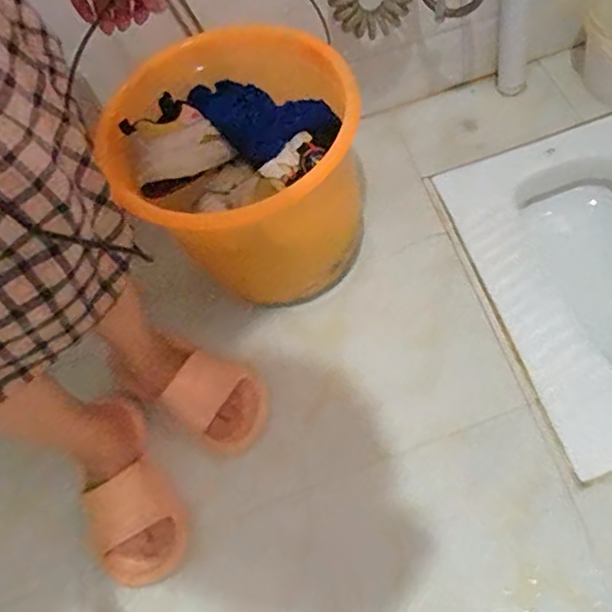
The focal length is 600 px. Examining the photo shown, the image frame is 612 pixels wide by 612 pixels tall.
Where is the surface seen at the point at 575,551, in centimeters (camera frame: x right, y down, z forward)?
(31.6, 28.6, 69.3)

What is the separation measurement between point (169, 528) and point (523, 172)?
74.8cm

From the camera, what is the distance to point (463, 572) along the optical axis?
73.0 centimetres

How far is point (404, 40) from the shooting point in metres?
0.953

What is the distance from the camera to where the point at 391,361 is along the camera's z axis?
848 millimetres

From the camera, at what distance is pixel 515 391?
78.2 cm

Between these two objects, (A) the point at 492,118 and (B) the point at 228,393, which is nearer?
(B) the point at 228,393

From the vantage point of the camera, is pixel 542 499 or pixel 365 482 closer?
pixel 542 499

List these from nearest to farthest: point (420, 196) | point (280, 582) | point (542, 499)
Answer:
point (542, 499) < point (280, 582) < point (420, 196)

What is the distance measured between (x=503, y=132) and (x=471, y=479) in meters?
0.609

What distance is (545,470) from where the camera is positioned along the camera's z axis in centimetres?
73.4

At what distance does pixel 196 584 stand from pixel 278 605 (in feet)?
0.353

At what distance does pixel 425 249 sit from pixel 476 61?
387mm

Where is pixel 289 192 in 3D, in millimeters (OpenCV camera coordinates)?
(-17, -138, 726)

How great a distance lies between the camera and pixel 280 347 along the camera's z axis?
0.878 metres

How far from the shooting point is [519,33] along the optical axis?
0.959 metres

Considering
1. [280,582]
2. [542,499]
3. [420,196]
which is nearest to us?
[542,499]

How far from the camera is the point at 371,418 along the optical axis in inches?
32.62

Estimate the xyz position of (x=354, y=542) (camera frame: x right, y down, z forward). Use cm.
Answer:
(6.6, 29.6, 79.2)

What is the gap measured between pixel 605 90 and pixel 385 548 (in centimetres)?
86.0

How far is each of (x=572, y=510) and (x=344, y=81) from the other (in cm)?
58.8

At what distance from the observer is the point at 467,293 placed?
0.863 m

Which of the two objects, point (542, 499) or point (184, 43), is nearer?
point (542, 499)
